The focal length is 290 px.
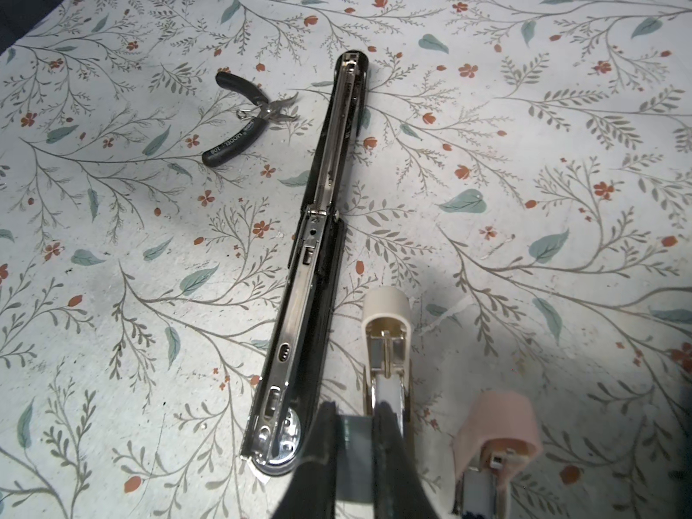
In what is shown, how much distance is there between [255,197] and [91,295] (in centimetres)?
14.1

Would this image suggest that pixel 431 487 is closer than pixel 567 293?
Yes

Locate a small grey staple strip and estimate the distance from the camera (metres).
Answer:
(353,454), 0.085 metres

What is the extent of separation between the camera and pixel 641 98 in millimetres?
217

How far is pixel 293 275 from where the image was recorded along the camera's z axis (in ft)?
0.595

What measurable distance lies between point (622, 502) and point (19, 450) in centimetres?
35.6

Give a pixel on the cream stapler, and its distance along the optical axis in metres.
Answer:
(385,341), 0.132 metres

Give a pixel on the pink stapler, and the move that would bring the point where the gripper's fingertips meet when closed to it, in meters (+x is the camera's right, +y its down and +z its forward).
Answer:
(495, 430), offset (0.052, 0.010, 0.010)

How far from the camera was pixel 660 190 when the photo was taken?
192mm

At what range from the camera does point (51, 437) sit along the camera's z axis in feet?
0.653

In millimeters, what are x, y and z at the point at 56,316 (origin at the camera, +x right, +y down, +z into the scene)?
(-217, 40, 228)

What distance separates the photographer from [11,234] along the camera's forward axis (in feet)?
0.857

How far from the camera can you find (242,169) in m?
0.249

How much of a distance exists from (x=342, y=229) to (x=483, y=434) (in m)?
0.140

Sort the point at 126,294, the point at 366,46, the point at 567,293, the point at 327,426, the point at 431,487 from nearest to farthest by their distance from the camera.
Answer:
the point at 327,426
the point at 431,487
the point at 567,293
the point at 126,294
the point at 366,46

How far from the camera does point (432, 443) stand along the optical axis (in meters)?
0.166

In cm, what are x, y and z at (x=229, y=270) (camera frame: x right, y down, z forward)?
(-8.6, 0.7, 22.0)

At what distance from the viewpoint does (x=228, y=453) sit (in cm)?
18.0

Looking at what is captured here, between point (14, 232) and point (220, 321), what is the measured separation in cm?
21.5

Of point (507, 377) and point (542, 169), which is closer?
point (507, 377)
